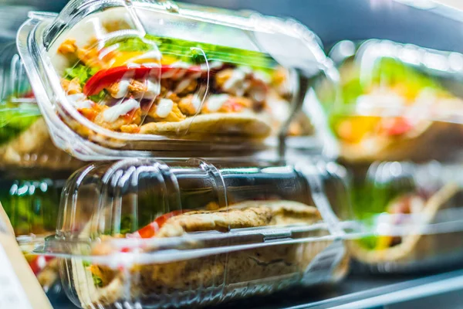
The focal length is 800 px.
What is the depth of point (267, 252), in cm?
51.5
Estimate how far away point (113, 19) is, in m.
0.49
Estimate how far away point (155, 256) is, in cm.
44.4
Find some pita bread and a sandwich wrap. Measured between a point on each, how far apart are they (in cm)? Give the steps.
Pita bread: at (213, 266), depth ≈ 48.6 cm
Sandwich wrap: at (167, 82), depth ≈ 50.5 cm
Difference across the image ≈ 11.7 cm
Depth difference = 50.5 − 48.6 = 1.9 cm
Straight-line distance = √(difference across the image² + depth difference²) = √(11.7² + 1.9²) = 11.9 cm
